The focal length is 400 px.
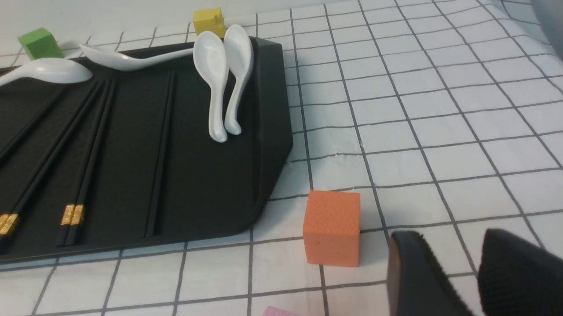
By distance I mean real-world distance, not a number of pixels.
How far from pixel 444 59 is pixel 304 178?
0.788 ft

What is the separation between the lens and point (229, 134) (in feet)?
1.27

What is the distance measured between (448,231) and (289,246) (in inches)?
4.53

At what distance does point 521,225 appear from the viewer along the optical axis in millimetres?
285

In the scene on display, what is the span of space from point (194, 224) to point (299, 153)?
0.378 feet

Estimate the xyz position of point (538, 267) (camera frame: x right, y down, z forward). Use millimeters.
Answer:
(54, 22, 87)

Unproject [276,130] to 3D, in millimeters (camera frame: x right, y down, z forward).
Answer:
(-12, -29, 337)

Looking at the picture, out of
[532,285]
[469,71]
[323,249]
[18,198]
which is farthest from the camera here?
[469,71]

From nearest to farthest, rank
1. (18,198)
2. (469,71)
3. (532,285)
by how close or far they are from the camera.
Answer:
(532,285), (18,198), (469,71)

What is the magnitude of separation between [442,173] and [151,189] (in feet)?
0.81

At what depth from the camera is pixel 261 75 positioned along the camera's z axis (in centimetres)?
40.2

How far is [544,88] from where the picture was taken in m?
0.40

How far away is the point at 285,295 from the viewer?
26.3 cm

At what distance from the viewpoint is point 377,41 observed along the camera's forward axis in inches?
19.87

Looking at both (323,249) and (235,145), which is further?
(235,145)

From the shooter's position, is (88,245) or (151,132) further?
(151,132)

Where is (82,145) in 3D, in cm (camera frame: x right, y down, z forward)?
(-20.9, -2.0, 40.3)

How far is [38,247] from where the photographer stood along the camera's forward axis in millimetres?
312

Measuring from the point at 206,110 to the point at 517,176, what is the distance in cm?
29.5

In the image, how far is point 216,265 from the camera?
287 millimetres

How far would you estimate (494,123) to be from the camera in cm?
36.6

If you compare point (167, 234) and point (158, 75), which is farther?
point (158, 75)

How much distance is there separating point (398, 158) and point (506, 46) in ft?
0.75
